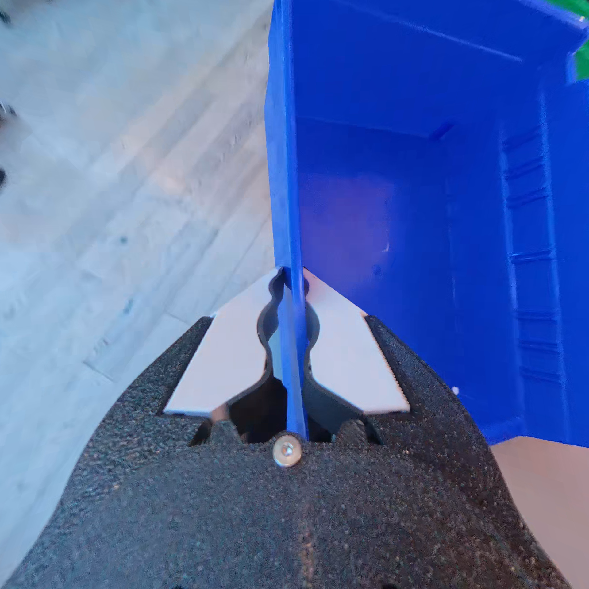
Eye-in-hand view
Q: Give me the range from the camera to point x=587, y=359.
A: Looks like 6.6 inches.
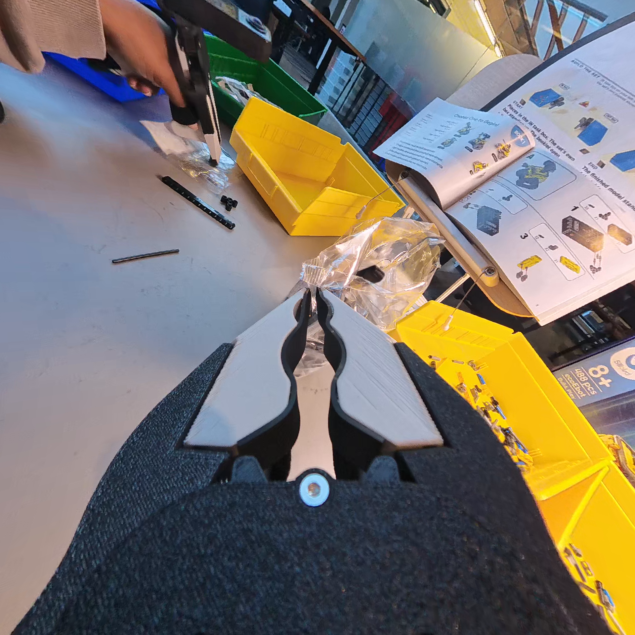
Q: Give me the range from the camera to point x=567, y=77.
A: Looks like 13.6 inches.
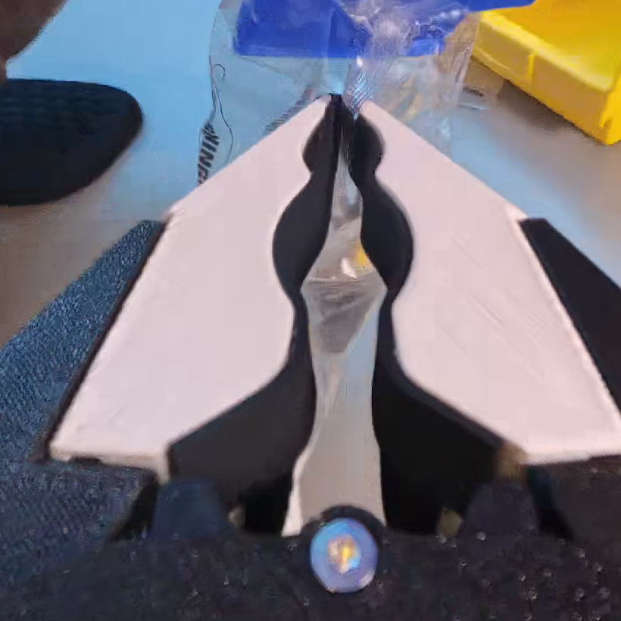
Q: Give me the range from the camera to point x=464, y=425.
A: Looks like 2.8 inches.
